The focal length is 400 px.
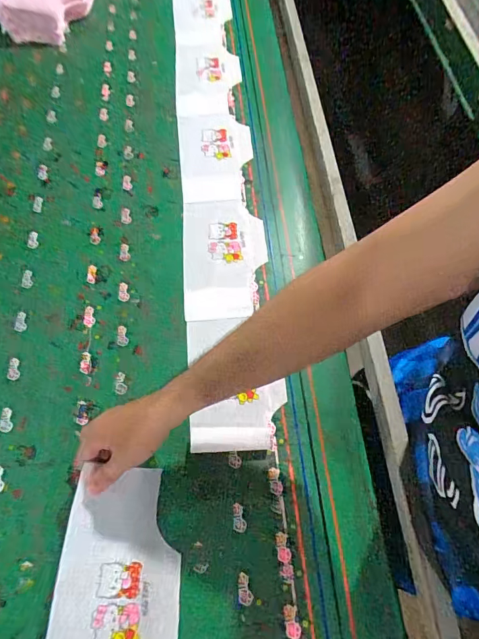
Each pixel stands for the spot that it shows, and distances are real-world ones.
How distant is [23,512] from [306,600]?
362mm

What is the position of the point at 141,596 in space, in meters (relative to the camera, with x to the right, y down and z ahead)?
(-0.113, 0.321, 0.446)

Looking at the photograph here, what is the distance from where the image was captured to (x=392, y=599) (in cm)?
45.8

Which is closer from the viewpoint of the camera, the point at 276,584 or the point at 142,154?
the point at 276,584

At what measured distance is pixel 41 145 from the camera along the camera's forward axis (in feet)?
2.70

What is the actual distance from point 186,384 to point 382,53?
1.14 m

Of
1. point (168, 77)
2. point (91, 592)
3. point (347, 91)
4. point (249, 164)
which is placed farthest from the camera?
point (347, 91)

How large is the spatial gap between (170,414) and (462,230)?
327mm

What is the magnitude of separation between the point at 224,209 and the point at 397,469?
19.77 inches

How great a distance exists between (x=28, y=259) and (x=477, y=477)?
0.70 metres

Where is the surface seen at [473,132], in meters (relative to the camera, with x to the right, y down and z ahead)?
(0.625, -0.494, 1.067)

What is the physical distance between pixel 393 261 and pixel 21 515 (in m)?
0.52

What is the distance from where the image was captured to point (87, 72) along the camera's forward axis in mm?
949

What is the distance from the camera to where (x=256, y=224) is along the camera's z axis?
2.332 feet

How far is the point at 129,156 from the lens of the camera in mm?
798

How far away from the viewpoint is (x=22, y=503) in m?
0.50

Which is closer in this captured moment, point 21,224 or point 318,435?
point 318,435

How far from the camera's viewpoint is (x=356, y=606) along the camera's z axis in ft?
1.49

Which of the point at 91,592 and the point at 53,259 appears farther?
the point at 53,259

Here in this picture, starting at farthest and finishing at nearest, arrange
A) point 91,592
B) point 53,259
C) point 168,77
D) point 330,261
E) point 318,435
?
point 168,77, point 53,259, point 318,435, point 91,592, point 330,261

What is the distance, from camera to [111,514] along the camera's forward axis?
464 millimetres

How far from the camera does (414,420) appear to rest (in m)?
0.54

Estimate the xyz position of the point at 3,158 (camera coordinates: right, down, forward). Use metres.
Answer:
(-0.450, -0.304, 0.802)
